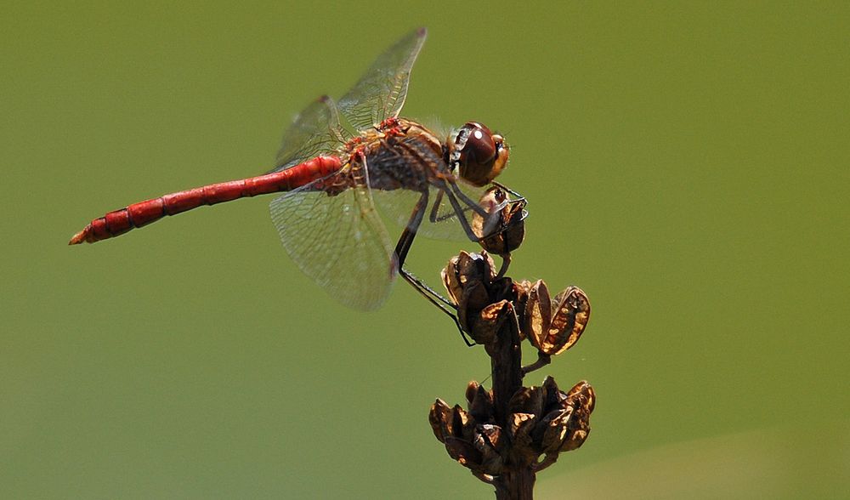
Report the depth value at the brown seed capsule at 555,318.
9.2 cm
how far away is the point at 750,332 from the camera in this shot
13.7 cm
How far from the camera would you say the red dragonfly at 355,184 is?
11.9 cm
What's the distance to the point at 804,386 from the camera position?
13.4 cm
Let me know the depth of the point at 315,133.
12.6 cm
